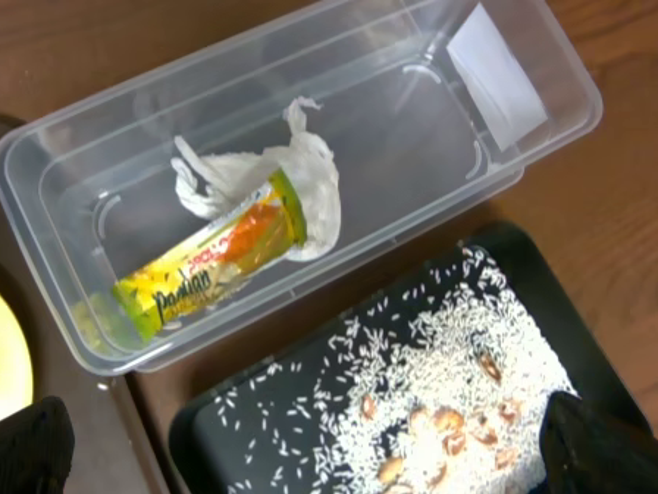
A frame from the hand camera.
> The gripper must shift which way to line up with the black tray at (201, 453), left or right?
left
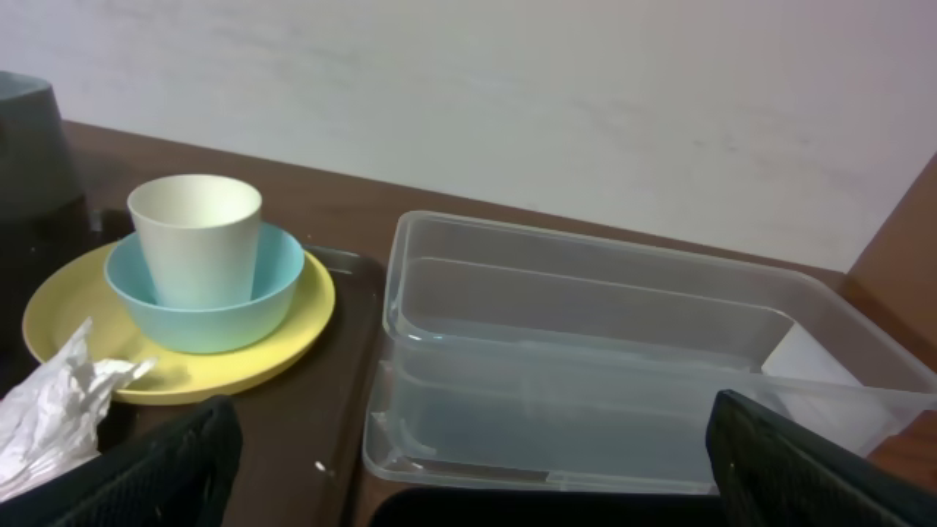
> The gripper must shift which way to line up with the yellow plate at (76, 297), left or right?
left
